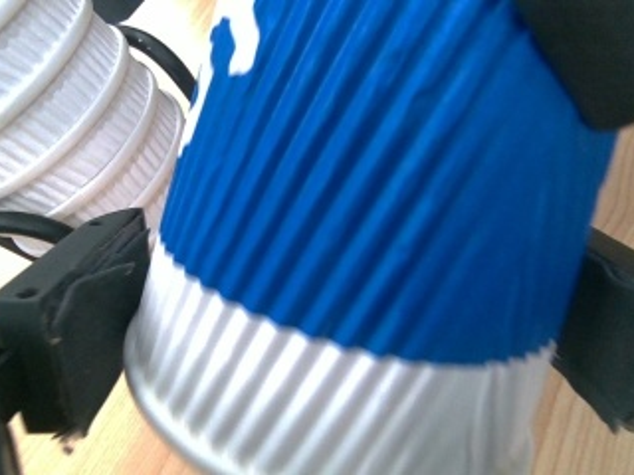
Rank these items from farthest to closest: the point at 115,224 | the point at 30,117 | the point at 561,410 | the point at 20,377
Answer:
1. the point at 561,410
2. the point at 30,117
3. the point at 115,224
4. the point at 20,377

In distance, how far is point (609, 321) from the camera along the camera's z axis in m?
0.07

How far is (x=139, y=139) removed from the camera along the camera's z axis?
134 millimetres

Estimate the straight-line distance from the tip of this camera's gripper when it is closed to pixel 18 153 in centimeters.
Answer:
8.2

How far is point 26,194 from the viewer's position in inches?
4.68

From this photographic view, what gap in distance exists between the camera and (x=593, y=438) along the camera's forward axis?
0.15 metres

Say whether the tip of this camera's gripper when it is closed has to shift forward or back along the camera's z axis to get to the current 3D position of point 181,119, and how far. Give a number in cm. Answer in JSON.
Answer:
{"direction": "forward", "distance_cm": 4.6}

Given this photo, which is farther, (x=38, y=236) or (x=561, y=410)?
(x=561, y=410)

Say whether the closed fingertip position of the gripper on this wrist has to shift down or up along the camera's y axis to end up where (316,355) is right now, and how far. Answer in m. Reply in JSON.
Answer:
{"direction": "down", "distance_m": 0.020}

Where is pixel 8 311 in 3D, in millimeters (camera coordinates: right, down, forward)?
(-46, 11, 62)

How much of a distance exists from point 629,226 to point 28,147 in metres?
0.22

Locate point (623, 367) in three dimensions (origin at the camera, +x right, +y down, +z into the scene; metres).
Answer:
(0.047, 0.020, 0.067)

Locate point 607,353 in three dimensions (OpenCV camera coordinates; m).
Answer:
(0.046, 0.019, 0.070)

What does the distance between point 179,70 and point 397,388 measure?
13.4 centimetres

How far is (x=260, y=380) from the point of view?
0.06 m

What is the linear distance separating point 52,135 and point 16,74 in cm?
1.7

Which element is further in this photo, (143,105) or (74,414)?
(143,105)

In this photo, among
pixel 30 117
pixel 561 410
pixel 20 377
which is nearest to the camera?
pixel 20 377

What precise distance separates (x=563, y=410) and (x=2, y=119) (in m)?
0.20

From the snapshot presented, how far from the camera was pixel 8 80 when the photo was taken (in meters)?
0.10

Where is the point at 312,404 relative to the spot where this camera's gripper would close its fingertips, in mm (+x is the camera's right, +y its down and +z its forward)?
(-2, 28, -49)

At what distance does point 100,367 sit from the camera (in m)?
0.07

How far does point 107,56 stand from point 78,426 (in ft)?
0.34

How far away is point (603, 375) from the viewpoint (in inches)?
2.77

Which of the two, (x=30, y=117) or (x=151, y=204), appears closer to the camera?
(x=30, y=117)

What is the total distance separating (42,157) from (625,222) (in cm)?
21.6

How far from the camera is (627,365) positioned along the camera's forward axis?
6.6 centimetres
